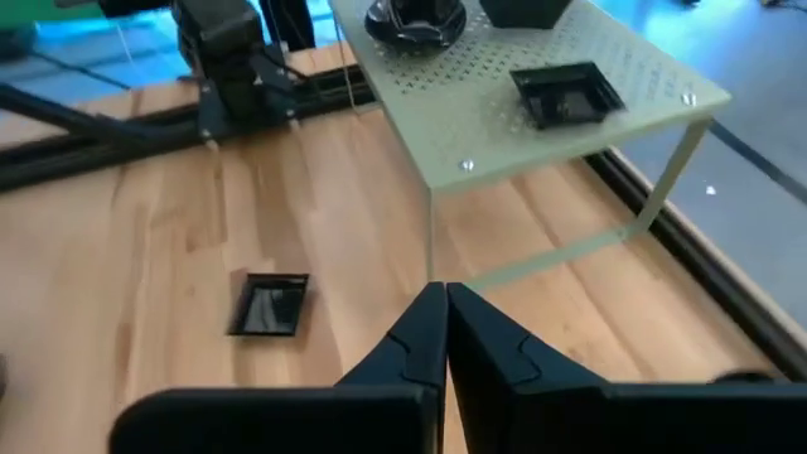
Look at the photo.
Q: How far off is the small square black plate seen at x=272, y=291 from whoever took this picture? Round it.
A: 38 cm
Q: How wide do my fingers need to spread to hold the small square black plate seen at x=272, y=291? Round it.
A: 6 cm
